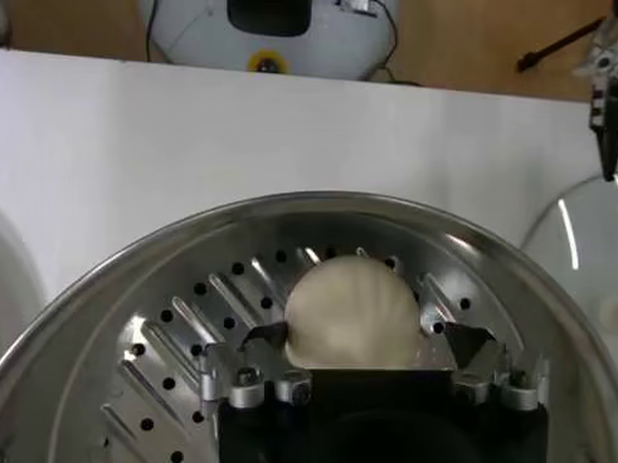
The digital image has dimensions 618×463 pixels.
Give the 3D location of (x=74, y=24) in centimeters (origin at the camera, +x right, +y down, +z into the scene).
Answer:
(-58.0, -51.6, 108.6)

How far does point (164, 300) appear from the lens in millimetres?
225

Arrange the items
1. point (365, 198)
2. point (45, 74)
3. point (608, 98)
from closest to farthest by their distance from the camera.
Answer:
point (365, 198) → point (608, 98) → point (45, 74)

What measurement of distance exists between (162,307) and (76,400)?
0.056 m

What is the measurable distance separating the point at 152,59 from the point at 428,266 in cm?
90.5

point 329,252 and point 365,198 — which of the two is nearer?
point 365,198

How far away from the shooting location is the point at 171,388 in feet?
0.751

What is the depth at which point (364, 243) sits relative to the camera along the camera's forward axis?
23.2 centimetres

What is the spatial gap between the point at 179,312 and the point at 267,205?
95mm

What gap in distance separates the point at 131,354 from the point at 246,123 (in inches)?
8.71

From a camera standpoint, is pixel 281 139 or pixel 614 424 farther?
pixel 281 139

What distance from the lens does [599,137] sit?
240 mm

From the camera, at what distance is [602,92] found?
0.234 metres

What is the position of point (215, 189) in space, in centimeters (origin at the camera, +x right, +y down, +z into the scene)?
(-8.0, -3.7, 37.2)

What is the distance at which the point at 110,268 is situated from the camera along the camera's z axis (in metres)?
0.168

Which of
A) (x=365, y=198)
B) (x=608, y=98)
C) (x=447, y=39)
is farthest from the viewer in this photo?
(x=447, y=39)

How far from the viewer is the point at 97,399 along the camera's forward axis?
8.53 inches

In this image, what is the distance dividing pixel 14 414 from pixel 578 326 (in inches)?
9.31

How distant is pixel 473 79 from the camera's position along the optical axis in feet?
3.811

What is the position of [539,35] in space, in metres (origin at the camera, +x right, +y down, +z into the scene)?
(0.691, -0.587, 1.167)

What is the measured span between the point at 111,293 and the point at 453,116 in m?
0.331

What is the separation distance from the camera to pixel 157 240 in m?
0.173

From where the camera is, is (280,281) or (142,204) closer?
(280,281)
